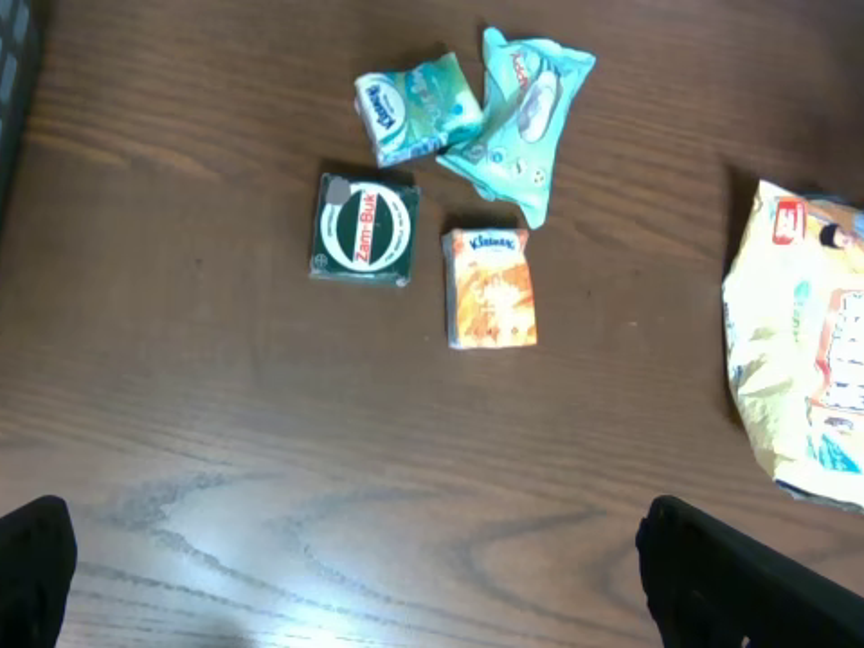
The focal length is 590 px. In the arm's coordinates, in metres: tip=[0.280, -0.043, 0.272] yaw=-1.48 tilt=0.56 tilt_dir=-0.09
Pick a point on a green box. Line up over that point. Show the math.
Green box: at (369, 209)
Spot straight below the gripper: (300, 418)
Gap right in the image ≈ 0.039 m
Gap up in the image ≈ 0.130 m
Image right, in the arm's axes = (cos(yaw), sin(yaw)) = (cos(-1.48), sin(-1.48)) = (0.091, -0.996)
Image up, in the arm's axes = (-sin(yaw), cos(yaw)) = (0.996, 0.091)
Move = gap right × image right + gap up × image up = 0.039 × (0.091, -0.996) + 0.130 × (0.996, 0.091) = (0.133, -0.027) m
Goal = tip + move = (0.280, -0.043) + (0.133, -0.027) = (0.413, -0.070) m
Length of the move = √(0.133² + (-0.027)²) = 0.136 m
Already lined up (within 0.02 m)? 0.136 ≥ 0.02, so no
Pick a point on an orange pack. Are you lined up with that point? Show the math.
Orange pack: at (488, 276)
Spot straight below the gripper: (300, 418)
Gap right in the image ≈ 0.112 m
Gap up in the image ≈ 0.089 m
Image right, in the arm's axes = (cos(yaw), sin(yaw)) = (cos(-1.48), sin(-1.48)) = (0.091, -0.996)
Image up, in the arm's axes = (-sin(yaw), cos(yaw)) = (0.996, 0.091)
Move = gap right × image right + gap up × image up = 0.112 × (0.091, -0.996) + 0.089 × (0.996, 0.091) = (0.099, -0.103) m
Goal = tip + move = (0.280, -0.043) + (0.099, -0.103) = (0.379, -0.146) m
Length of the move = √(0.099² + (-0.103)²) = 0.143 m
Lined up (within 0.02 m)? 0.143 ≥ 0.02, so no
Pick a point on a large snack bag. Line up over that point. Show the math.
Large snack bag: at (821, 278)
Spot straight below the gripper: (300, 418)
Gap right in the image ≈ 0.332 m
Gap up in the image ≈ 0.093 m
Image right, in the arm's axes = (cos(yaw), sin(yaw)) = (cos(-1.48), sin(-1.48)) = (0.091, -0.996)
Image up, in the arm's axes = (-sin(yaw), cos(yaw)) = (0.996, 0.091)
Move = gap right × image right + gap up × image up = 0.332 × (0.091, -0.996) + 0.093 × (0.996, 0.091) = (0.123, -0.322) m
Goal = tip + move = (0.280, -0.043) + (0.123, -0.322) = (0.403, -0.365) m
Length of the move = √(0.123² + (-0.322)²) = 0.345 m
Already lined up (within 0.02 m)? 0.345 ≥ 0.02, so no
